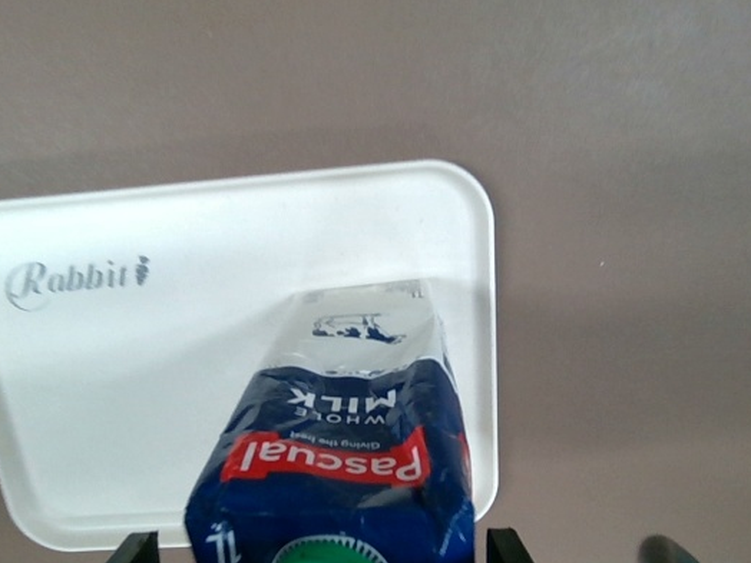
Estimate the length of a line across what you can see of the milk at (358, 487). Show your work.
Real size ≈ 6.8 cm
Opposite edges: (189, 504), (471, 476)
Size in the image = √((471 - 189)² + (504 - 476)²) = 283 px
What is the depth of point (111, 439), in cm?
33.8
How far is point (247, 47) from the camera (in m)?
0.278
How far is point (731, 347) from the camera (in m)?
0.315
